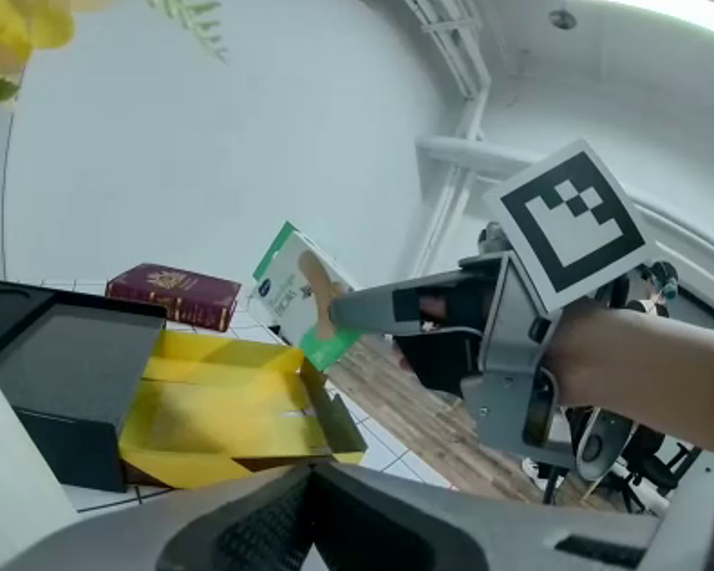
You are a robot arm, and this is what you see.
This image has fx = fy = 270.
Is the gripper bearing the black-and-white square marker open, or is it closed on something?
Closed on something.
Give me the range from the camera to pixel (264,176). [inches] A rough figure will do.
60 inches.
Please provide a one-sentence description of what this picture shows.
A hand-held gripper bearing a black-and-white square marker holds a green and white box near a white tiled surface, on which rest an open box with a yellow interior and a maroon book-like object.
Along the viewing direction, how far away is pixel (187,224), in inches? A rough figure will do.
50 inches.
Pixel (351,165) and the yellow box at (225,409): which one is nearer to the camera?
The yellow box at (225,409).
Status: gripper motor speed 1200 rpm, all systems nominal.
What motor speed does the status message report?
The reported motor speed is 1200 rpm.
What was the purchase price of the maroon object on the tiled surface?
The photo cannot show its price.
